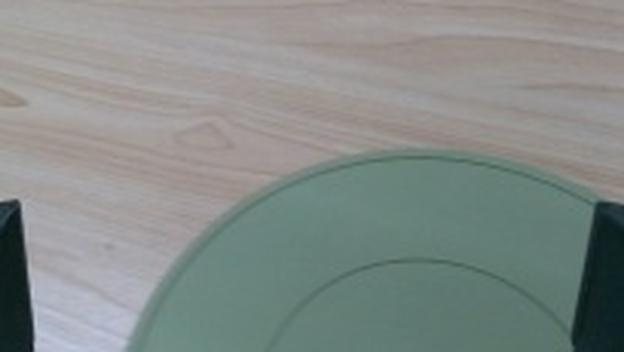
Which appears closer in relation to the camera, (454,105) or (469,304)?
(469,304)

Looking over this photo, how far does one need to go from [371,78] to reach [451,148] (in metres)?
0.04

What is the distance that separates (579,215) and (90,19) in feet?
0.63

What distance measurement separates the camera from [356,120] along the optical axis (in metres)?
0.22

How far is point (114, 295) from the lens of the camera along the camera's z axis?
0.19 metres

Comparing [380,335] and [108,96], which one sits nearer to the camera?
[380,335]

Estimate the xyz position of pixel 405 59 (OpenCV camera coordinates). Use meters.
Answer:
(0.031, -0.040, 0.235)

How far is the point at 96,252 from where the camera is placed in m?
0.20

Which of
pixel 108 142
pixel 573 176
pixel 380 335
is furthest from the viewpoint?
pixel 108 142

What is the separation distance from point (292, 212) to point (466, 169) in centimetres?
5.4

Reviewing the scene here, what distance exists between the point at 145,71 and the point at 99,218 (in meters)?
0.06

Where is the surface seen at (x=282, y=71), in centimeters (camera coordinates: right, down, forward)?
(-1.1, -3.7, 23.7)

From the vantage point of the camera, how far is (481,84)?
0.742 ft

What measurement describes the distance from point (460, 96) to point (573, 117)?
3.5cm

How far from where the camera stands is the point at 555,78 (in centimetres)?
22.5

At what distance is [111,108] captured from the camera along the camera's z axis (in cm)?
23.4

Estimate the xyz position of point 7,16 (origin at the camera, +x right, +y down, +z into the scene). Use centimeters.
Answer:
(-12.7, -6.7, 26.8)

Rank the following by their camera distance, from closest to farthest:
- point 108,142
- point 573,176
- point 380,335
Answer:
point 380,335
point 573,176
point 108,142

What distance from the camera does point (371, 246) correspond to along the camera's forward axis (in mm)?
191

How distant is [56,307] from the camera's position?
191mm

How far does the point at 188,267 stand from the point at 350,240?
0.155ft

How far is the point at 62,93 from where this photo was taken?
0.24m

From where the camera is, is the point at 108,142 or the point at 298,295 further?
the point at 108,142
